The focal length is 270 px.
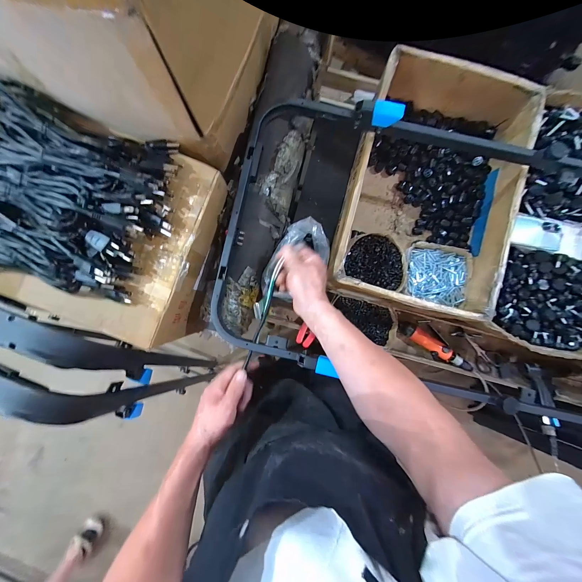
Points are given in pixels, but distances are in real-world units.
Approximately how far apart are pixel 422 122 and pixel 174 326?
2.497ft

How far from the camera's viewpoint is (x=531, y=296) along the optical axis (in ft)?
2.24

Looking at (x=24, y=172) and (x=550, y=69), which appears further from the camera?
(x=550, y=69)

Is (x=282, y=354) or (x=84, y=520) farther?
(x=84, y=520)

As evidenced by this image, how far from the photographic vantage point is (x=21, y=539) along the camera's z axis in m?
1.39

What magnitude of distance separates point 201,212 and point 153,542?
48.6 cm

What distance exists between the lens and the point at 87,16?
0.27 meters

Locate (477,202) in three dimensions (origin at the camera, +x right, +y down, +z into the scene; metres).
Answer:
(0.488, -0.231, 0.695)

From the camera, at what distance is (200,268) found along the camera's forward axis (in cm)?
54.6

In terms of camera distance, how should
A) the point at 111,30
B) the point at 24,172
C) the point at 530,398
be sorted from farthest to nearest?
1. the point at 530,398
2. the point at 24,172
3. the point at 111,30

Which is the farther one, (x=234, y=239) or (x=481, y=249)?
(x=481, y=249)

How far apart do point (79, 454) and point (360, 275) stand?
1.78 m

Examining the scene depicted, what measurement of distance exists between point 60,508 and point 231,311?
1.81m

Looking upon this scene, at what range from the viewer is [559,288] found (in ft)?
2.21

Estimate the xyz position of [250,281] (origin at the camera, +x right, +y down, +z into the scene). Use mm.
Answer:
(-84, -19, 548)

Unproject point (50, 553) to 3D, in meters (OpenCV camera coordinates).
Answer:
(-1.247, 1.363, 1.375)

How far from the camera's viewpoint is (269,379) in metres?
1.03

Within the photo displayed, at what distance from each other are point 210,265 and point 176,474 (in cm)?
37.2

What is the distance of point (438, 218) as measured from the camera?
0.71 m

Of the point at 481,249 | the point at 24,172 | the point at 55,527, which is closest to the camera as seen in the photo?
the point at 24,172

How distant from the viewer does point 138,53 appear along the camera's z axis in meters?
0.30

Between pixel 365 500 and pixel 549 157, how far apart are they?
690 millimetres

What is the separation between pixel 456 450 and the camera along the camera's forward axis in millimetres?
287
